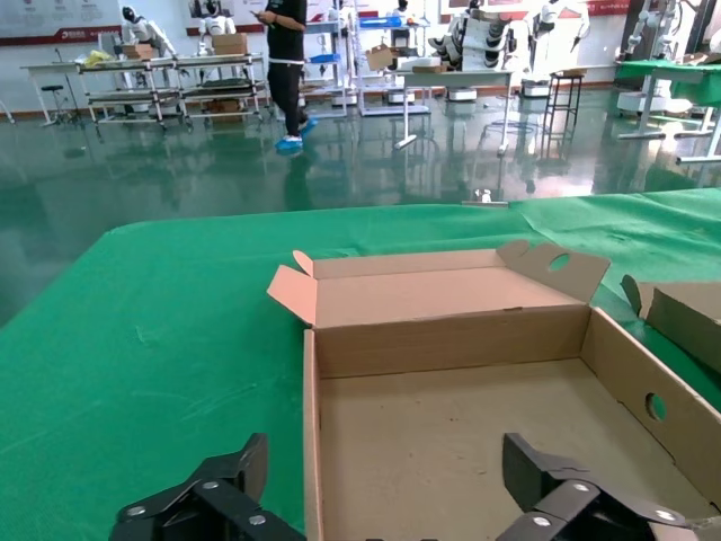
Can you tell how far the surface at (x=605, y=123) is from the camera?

4.23 m

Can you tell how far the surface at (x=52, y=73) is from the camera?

4.72 m

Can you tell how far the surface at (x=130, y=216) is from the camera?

2.78 m

